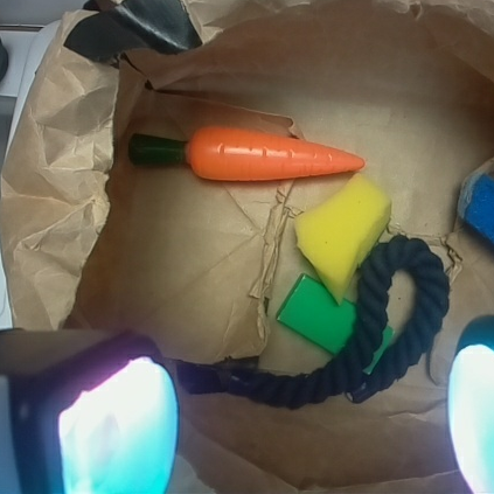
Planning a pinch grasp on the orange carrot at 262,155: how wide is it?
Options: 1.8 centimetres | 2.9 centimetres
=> 2.9 centimetres
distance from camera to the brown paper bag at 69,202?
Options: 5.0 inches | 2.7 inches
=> 5.0 inches
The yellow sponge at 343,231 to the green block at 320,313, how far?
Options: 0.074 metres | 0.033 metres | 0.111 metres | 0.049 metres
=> 0.049 metres
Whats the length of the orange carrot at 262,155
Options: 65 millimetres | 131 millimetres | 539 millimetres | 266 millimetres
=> 131 millimetres
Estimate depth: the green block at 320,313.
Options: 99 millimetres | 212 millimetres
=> 212 millimetres
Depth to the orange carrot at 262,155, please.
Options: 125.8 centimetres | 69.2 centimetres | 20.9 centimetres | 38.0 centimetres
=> 20.9 centimetres
